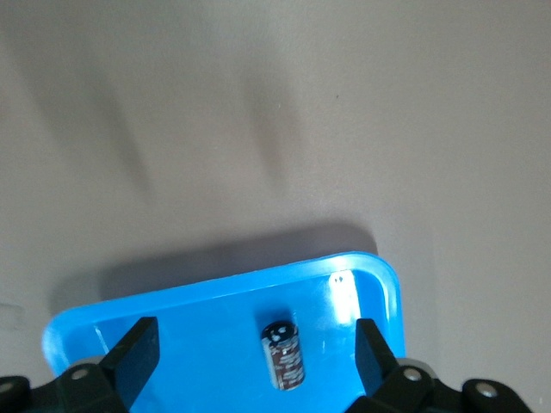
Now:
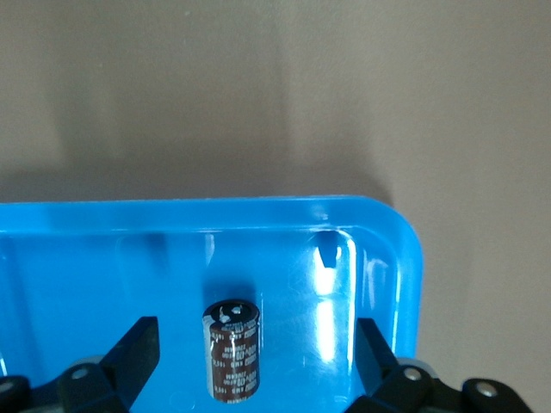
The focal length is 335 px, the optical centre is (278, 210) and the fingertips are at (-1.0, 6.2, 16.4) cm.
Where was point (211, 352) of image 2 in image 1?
[272, 361]
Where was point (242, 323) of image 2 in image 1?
[289, 339]
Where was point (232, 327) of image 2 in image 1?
[283, 343]
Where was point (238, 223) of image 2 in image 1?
[276, 282]
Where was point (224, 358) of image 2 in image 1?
[281, 363]
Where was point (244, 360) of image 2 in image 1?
[293, 362]
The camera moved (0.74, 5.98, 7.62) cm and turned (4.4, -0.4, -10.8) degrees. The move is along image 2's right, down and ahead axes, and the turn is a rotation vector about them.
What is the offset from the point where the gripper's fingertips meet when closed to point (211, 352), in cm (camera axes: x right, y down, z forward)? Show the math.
In image 1: (272, 361)
Lens distortion: small
Corrected for the turn = (272, 361) rotated by (-4.4, 0.4, 10.8) degrees = (242, 389)
Disparity in y = 389 − 352 = 37 px
Pixels from centre = 389 − 210 = 179 px
Depth = (focal length × move down − pixels from centre × move ahead) / disparity = (335 × 5.98 − 179 × 7.62) / 37 = (2003.3 − 1363.98) / 37 = 639.32 / 37 = 17.3 cm
Right of the camera = (x − centre x) × depth / focal length = (211 − 278) × 17.3 / 335 = -3.5 cm
Down from the camera = (y − centre y) × depth / focal length = (352 − 210) × 17.3 / 335 = 7.3 cm
From the fingertips = (right, down, depth) − fingertips = (-3.5, 7.3, 17.3) − (-1.0, 6.2, 16.4) = (-2.5, 1.1, 0.9) cm
If I closed now, would that point be between the fingertips? maybe
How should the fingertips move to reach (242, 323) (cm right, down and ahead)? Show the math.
In image 1: (289, 339)
Lens distortion: small
Corrected for the turn = (289, 339) rotated by (-4.4, 0.4, 10.8) degrees = (264, 369)
Disparity in y = 369 − 323 = 46 px
Pixels from centre = 369 − 210 = 159 px
Depth = (focal length × move down − pixels from centre × move ahead) / disparity = (335 × 5.98 − 159 × 7.62) / 46 = (2003.3 − 1211.58) / 46 = 791.72 / 46 = 17.2 cm
Right of the camera = (x − centre x) × depth / focal length = (242 − 278) × 17.2 / 335 = -1.8 cm
Down from the camera = (y − centre y) × depth / focal length = (323 − 210) × 17.2 / 335 = 5.8 cm
From the fingertips = (right, down, depth) − fingertips = (-1.8, 5.8, 17.2) − (-1.0, 6.2, 16.4) = (-0.8, -0.4, 0.8) cm
If I closed now, would that point be between the fingertips? maybe
